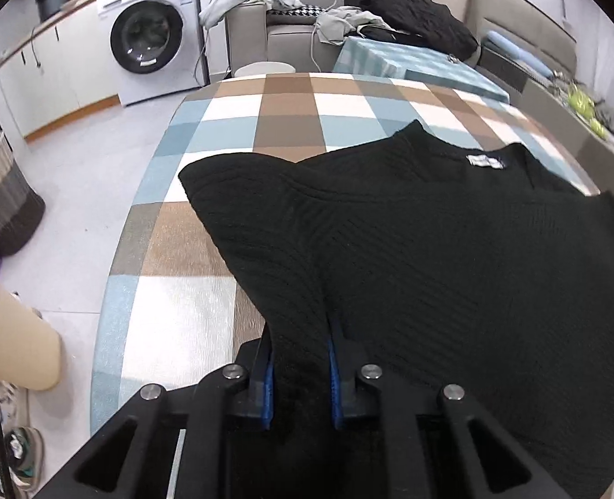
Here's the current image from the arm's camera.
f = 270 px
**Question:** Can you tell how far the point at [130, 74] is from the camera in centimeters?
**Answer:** The photo places the point at [130, 74] at a depth of 134.6 cm.

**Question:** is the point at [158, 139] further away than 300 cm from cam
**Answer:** no

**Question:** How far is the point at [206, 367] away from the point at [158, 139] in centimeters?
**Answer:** In the real scene, the point at [206, 367] and the point at [158, 139] are separated by 145.3 cm, point to point.

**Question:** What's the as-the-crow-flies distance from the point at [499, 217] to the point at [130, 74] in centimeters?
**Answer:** Going straight from the point at [499, 217] to the point at [130, 74] covers 222.3 cm.

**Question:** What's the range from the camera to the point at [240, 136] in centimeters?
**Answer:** The point at [240, 136] sits 26.6 cm from the camera.

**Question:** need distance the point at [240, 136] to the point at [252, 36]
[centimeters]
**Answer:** The Euclidean distance from the point at [240, 136] to the point at [252, 36] measures 140.6 cm.

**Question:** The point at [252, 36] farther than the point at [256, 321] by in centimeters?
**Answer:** The depth of the point at [252, 36] minus the depth of the point at [256, 321] comes out to 99.7 cm.

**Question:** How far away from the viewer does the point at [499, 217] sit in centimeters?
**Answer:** From where the picture was taken, the point at [499, 217] is about 19.7 cm away.

